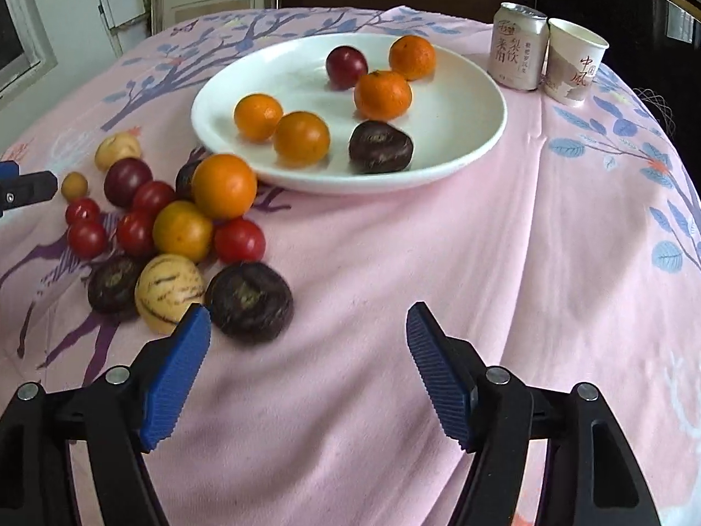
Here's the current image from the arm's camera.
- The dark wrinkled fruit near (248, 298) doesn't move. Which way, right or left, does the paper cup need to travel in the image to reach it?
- Left
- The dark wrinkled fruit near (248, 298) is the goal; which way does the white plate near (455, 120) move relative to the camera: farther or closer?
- Closer
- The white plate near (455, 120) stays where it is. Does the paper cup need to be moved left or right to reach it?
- Left
